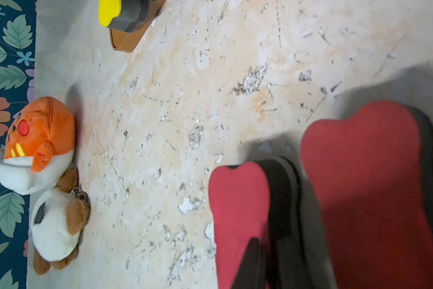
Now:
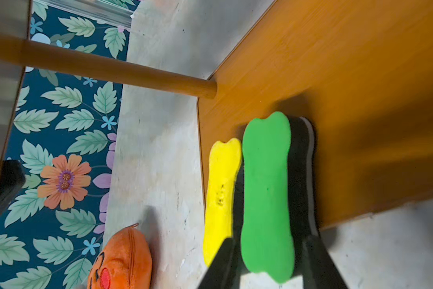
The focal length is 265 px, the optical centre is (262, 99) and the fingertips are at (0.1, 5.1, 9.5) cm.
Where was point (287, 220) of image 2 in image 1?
out of view
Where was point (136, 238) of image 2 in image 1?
[54, 100]
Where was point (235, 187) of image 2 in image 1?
out of view
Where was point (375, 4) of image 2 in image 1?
out of view
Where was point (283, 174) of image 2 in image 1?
out of view
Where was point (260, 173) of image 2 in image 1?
out of view
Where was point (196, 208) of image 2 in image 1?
[106, 45]
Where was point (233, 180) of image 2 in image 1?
out of view
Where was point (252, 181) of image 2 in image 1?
out of view
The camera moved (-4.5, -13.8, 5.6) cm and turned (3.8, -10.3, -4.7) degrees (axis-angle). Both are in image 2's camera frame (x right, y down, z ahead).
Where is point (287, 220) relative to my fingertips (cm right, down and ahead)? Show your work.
Match in image 1: out of view, so can't triangulate
Depth by eye ≈ 11.7 cm
Right of the camera ≈ 1.1 cm
Down from the camera ≈ 5.0 cm
Offset = (right, down, depth) − fingertips = (1.1, 5.0, 11.7) − (0.1, 5.1, 9.5) = (1.0, -0.1, 2.2) cm
If I closed now, would that point be between the fingertips? no
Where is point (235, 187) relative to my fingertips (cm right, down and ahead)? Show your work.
Match in image 1: out of view, so can't triangulate
Depth by eye ≈ 15.2 cm
Right of the camera ≈ -1.6 cm
Down from the camera ≈ 4.7 cm
Offset = (right, down, depth) − fingertips = (-1.6, 4.7, 15.2) − (0.1, 5.1, 9.5) = (-1.7, -0.4, 5.7) cm
If I closed now, would that point be between the fingertips? no
